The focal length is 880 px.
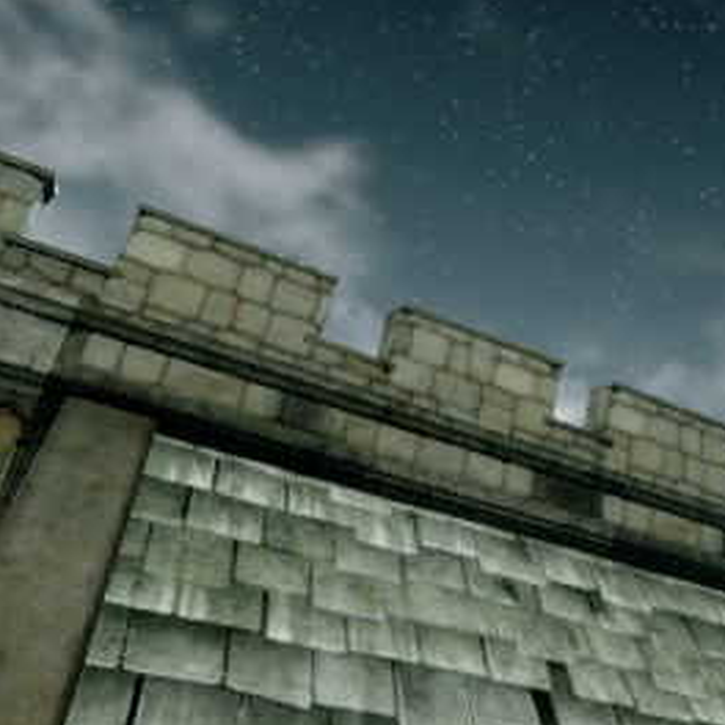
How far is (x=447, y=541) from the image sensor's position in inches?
382

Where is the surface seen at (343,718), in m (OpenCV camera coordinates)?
(-0.07, 2.75, 7.18)

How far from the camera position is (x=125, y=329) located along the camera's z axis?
9.49 meters

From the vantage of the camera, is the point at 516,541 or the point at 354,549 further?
the point at 516,541

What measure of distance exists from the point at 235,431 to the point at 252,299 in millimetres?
1487

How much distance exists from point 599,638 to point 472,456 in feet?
8.09

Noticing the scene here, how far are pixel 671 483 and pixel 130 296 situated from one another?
6.81 meters

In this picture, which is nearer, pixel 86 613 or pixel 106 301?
pixel 86 613

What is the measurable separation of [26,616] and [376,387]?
4370mm

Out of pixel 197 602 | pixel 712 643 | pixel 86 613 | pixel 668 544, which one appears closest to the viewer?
pixel 86 613

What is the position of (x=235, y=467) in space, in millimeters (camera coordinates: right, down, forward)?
(-1169, 1052, 9520)

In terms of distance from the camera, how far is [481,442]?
33.8 ft

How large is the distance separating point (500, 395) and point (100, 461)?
444cm

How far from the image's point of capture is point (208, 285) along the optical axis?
10.00 meters

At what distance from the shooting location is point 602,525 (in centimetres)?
1051

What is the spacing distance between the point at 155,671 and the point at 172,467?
8.15ft

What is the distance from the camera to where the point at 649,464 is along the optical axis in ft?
36.2

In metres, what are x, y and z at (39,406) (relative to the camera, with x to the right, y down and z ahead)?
(-2.89, 0.40, 9.28)

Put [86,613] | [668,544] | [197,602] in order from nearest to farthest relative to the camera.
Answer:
[86,613] → [197,602] → [668,544]

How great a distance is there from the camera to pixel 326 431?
32.3 feet

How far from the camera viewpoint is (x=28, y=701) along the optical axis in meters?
6.31

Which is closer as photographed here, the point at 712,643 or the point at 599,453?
the point at 712,643

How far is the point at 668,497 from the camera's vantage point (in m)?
10.8
